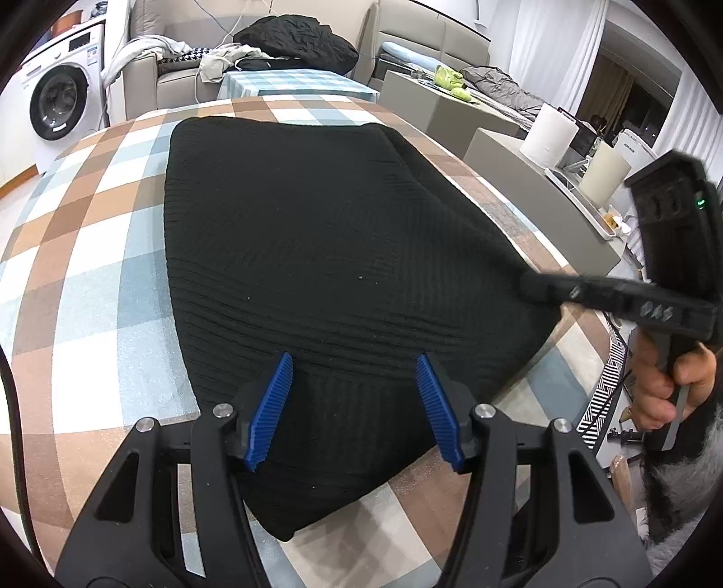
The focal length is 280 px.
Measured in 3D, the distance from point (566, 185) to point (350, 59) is 187.0 cm.
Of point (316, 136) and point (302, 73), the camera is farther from point (302, 73).
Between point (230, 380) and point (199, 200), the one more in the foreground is point (230, 380).
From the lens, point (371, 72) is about 230.7 cm away.
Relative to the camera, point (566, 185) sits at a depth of 41.3 cm.
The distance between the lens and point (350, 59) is 153.3 cm.
